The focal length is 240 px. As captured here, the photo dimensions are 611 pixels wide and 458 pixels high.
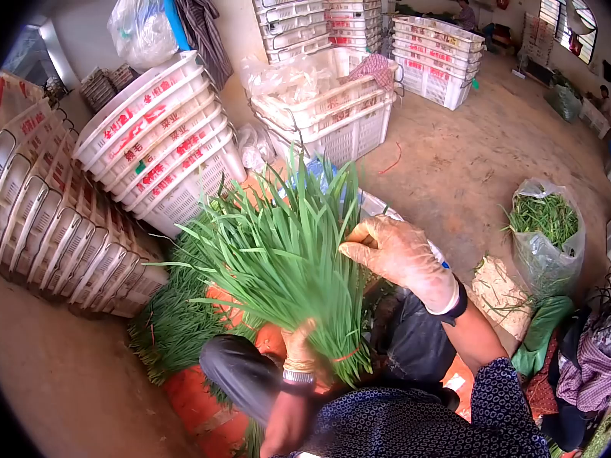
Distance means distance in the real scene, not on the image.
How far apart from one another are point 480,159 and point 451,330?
136.4 cm

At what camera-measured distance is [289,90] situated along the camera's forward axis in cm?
85.0

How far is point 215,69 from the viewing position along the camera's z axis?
895 millimetres

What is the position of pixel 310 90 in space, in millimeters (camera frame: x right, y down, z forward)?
(11, -494, 736)

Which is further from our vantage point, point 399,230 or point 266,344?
point 266,344

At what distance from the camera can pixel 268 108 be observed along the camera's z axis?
94.4cm

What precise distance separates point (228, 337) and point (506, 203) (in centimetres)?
151.5

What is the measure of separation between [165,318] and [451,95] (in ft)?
7.244

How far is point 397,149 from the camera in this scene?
4.091 feet

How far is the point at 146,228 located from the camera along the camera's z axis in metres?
0.961

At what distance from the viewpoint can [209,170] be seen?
1060 mm

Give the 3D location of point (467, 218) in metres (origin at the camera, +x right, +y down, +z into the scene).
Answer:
(0.825, -0.054, 0.992)

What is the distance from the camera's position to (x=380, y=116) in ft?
3.528

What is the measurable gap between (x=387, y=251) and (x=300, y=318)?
207 millimetres

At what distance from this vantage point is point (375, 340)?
2.424ft

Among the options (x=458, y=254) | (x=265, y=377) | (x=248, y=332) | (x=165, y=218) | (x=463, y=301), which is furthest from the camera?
(x=165, y=218)

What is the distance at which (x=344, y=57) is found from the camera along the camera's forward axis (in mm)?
1106

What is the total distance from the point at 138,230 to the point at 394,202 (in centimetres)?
124.8

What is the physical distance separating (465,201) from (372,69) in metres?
0.833

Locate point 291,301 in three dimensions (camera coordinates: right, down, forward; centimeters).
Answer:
(-2.5, 12.2, 38.4)

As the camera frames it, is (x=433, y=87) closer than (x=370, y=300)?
No

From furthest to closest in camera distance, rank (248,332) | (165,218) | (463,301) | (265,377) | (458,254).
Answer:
(165,218) > (458,254) > (248,332) > (265,377) > (463,301)

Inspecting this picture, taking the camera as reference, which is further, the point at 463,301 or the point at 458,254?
the point at 458,254
